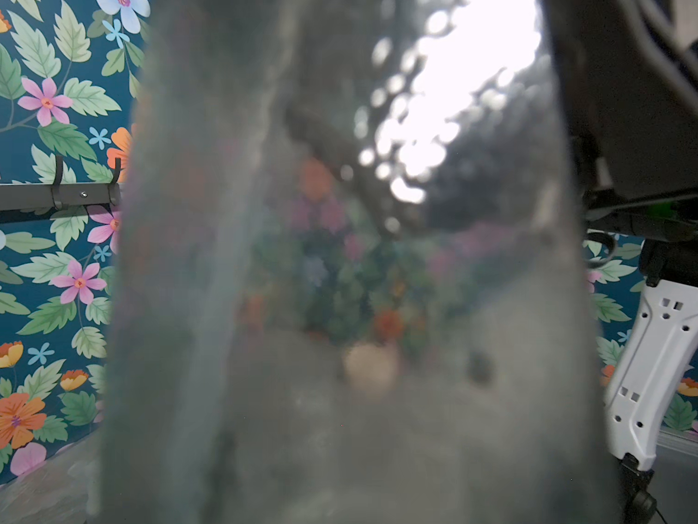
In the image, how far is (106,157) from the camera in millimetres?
536

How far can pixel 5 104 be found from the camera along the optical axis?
423 mm

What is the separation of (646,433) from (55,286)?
2.714 feet

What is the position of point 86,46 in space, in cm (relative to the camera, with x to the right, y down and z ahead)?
(-40.4, -31.1, 48.6)

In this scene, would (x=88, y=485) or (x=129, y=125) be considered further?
(x=129, y=125)

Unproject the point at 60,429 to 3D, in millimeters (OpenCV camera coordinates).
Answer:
(-502, 274, 533)

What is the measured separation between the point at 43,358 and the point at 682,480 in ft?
3.565

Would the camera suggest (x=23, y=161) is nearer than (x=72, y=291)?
Yes

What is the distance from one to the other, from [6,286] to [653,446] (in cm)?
85.4

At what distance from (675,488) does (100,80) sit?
1.130 metres

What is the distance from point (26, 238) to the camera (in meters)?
0.465

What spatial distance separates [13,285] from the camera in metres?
0.461

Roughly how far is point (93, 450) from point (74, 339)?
0.585ft

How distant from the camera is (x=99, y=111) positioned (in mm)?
516

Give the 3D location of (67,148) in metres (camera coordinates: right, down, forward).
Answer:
(-0.437, -0.165, 0.487)

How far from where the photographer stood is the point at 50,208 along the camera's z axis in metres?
0.487

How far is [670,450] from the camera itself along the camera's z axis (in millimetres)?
568

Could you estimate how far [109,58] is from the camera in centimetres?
51.4

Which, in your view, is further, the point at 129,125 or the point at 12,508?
the point at 129,125

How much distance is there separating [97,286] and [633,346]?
0.808m

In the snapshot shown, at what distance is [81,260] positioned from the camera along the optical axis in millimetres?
536
